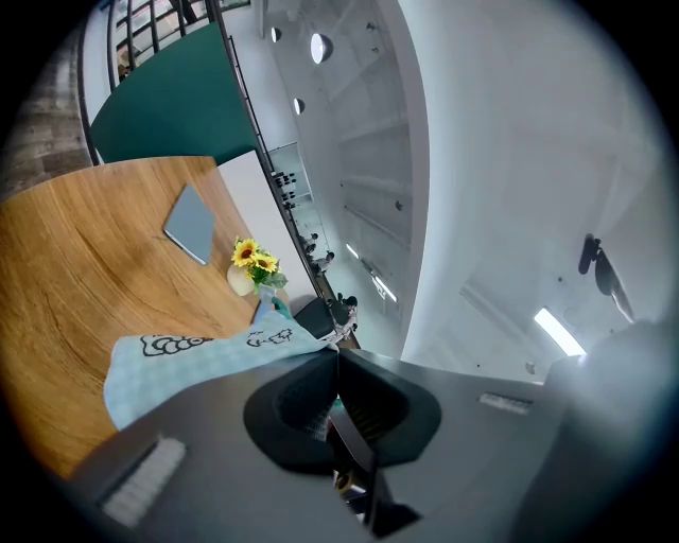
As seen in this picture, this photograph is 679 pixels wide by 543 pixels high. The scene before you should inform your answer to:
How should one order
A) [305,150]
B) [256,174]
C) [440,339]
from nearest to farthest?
[256,174]
[440,339]
[305,150]

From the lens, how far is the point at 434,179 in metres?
1.099

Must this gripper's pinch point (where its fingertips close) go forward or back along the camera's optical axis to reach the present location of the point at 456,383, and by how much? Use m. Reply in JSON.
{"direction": "back", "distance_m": 0.061}

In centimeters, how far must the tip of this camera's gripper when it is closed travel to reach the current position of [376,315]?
512.4

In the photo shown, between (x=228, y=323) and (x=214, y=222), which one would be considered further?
(x=214, y=222)

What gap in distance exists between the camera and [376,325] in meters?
4.742

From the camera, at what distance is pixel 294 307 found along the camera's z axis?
1.244m

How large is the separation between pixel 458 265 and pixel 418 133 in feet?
6.023

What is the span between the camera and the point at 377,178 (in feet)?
11.120

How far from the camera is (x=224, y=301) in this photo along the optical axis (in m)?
0.393

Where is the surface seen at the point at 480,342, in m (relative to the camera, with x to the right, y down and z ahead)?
(2.541, 1.309, 2.185)

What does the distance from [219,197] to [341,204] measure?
5342 mm

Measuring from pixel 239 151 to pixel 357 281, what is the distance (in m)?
4.812

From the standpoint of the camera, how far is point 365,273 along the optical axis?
5287mm

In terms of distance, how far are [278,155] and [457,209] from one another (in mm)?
5601

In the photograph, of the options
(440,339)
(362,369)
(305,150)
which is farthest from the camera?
(305,150)

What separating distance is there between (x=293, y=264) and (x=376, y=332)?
170.81 inches

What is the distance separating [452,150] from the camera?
0.986 metres

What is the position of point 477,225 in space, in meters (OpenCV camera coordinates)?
(1.770, -0.568, 1.626)

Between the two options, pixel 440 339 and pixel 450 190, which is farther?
pixel 440 339

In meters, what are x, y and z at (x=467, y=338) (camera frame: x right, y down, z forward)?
(2.485, 1.346, 2.472)

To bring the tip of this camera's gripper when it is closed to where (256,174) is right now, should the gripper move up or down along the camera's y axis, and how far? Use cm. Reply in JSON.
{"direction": "up", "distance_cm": 51.9}

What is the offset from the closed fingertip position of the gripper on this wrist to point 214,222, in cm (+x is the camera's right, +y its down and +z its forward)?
(-44.5, -22.1, 35.7)

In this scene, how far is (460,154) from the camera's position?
1.028m

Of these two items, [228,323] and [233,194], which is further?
[233,194]

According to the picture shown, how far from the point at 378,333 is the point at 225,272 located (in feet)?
15.933

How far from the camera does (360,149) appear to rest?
3.441 m
